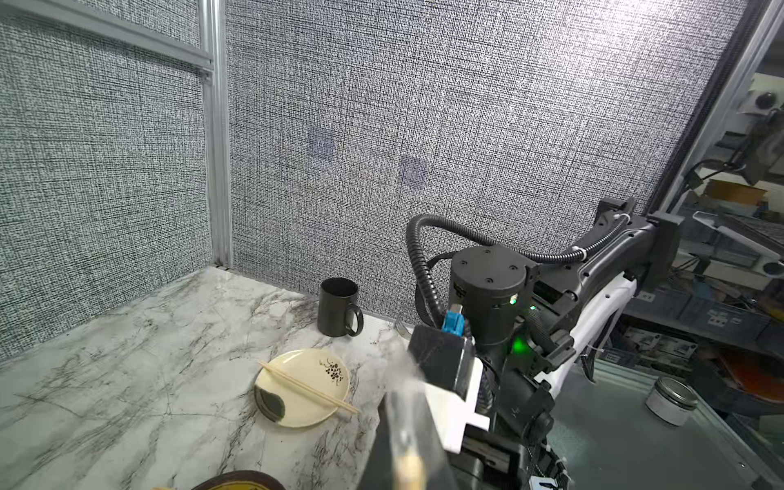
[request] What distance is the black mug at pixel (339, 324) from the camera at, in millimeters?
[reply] From the viewpoint of this photo, the black mug at pixel (339, 324) is 574 millimeters away.
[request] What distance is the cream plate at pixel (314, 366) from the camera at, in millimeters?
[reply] From the viewpoint of this photo, the cream plate at pixel (314, 366) is 497 millimeters away.
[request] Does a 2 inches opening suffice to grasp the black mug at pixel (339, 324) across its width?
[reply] no
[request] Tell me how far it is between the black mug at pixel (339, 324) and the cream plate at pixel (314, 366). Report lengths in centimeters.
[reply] The distance separating the black mug at pixel (339, 324) and the cream plate at pixel (314, 366) is roughly 9.7 centimeters.
